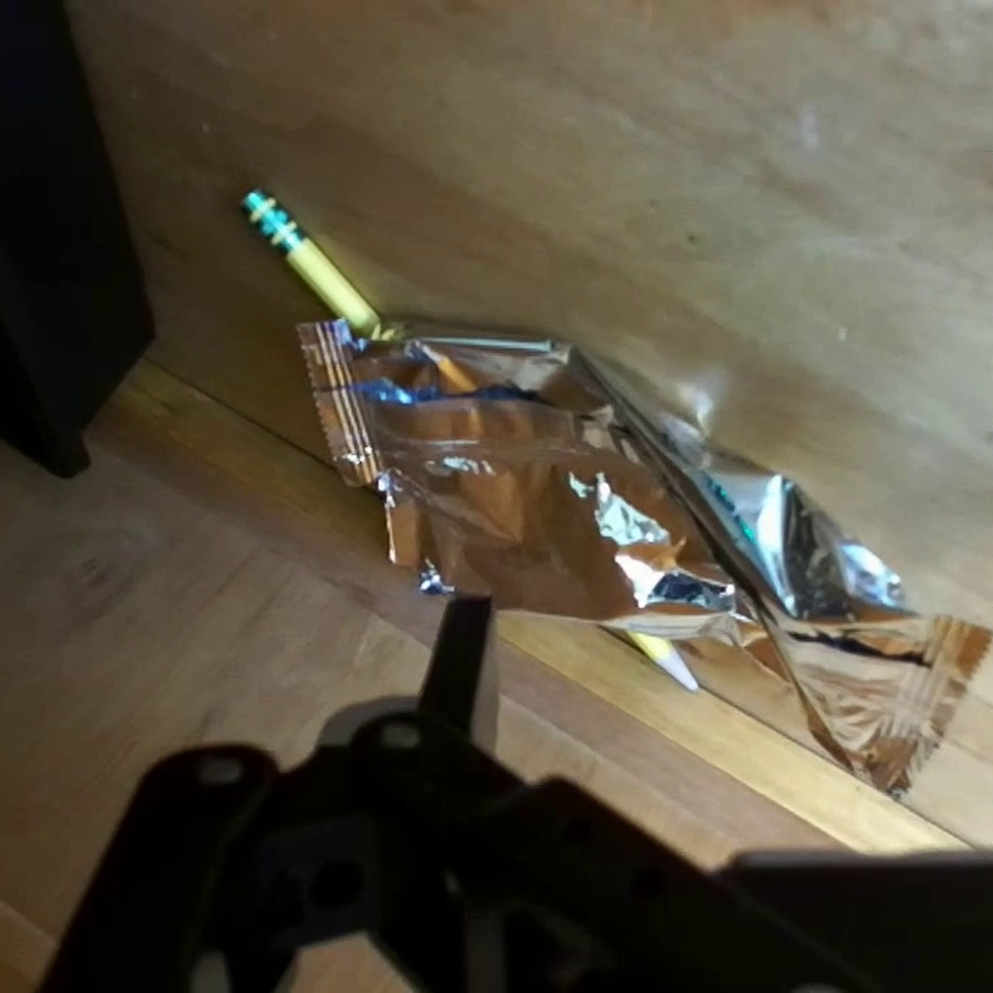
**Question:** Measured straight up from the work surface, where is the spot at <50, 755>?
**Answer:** Its height is 10.5 cm.

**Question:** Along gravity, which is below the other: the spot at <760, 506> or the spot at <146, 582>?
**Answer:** It's the spot at <760, 506>.

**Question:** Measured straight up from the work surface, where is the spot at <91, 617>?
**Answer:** Its height is 6.7 cm.

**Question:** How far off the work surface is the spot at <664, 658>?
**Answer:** Its height is 0.0 cm.

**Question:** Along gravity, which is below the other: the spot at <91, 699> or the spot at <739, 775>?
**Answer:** The spot at <739, 775> is lower.

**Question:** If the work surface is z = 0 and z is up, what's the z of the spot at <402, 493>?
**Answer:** It's 2.0 cm up.

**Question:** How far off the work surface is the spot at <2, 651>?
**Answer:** Its height is 9.0 cm.

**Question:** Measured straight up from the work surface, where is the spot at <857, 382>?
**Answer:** Its height is 0.0 cm.

